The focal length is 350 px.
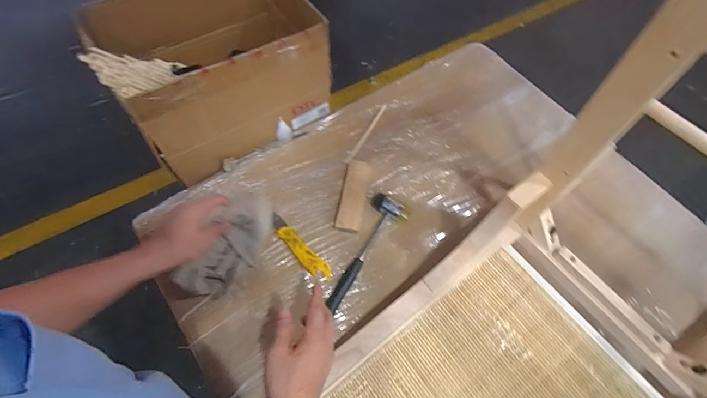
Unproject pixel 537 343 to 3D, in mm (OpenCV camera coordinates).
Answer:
(296, 232, 566)

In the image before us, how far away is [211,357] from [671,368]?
0.74 metres

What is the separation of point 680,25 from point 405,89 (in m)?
0.63

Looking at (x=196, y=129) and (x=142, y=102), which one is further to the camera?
(x=196, y=129)

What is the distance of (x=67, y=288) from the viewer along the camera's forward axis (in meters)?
0.42

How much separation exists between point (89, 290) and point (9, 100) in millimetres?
2150

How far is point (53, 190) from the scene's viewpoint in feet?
5.77

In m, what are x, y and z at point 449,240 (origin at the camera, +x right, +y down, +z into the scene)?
(0.198, 0.085, 0.729)

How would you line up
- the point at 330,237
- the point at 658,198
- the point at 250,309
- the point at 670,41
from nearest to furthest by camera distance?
the point at 670,41, the point at 250,309, the point at 330,237, the point at 658,198

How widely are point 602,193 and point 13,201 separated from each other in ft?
7.91

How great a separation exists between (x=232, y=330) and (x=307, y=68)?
522 millimetres

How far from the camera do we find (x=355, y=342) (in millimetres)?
592

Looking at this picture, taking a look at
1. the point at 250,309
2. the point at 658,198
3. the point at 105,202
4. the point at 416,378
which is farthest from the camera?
the point at 105,202

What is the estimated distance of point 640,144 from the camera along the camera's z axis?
1985 millimetres

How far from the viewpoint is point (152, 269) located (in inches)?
18.80

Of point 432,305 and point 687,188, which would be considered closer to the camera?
point 432,305

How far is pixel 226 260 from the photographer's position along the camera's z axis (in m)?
0.58

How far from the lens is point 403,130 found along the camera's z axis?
2.796ft

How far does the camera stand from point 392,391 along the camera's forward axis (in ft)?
1.85

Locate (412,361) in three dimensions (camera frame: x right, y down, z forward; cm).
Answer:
(9.6, 26.6, 57.7)

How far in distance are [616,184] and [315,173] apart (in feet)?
2.25

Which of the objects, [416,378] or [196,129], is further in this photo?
[196,129]

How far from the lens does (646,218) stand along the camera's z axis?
0.77 meters
